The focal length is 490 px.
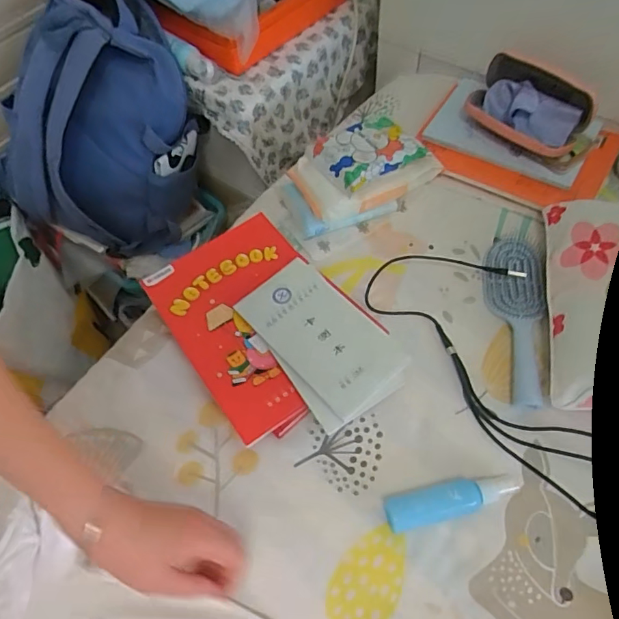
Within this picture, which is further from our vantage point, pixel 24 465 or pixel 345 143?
pixel 345 143

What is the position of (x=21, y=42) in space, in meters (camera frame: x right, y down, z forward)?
(-0.547, -0.507, 0.938)

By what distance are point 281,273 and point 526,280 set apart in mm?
296

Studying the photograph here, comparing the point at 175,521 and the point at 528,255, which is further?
the point at 528,255

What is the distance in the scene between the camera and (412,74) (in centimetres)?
83.3

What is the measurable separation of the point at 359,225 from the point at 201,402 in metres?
0.310

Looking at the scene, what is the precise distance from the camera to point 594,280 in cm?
54.5

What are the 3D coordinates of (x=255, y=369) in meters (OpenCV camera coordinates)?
(-0.061, 0.067, 0.555)

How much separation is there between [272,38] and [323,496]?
776 mm

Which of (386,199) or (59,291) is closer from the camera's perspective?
(386,199)

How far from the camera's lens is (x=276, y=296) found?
1.948 ft

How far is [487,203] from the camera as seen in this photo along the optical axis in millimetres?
679

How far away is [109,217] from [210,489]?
568mm

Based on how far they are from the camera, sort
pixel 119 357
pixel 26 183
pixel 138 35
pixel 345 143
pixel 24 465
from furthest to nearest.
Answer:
pixel 26 183, pixel 138 35, pixel 345 143, pixel 119 357, pixel 24 465

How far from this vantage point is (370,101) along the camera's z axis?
81.5 cm

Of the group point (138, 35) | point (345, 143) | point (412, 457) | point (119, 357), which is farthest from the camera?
point (138, 35)

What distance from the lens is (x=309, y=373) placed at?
1.776ft

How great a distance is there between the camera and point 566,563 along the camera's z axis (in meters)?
0.450

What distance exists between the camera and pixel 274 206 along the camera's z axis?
0.721m

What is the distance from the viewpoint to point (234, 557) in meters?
0.394

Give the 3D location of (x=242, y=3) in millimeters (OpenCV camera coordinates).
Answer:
(-99, -453, 731)

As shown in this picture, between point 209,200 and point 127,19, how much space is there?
1.178 ft

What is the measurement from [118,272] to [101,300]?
11.6cm
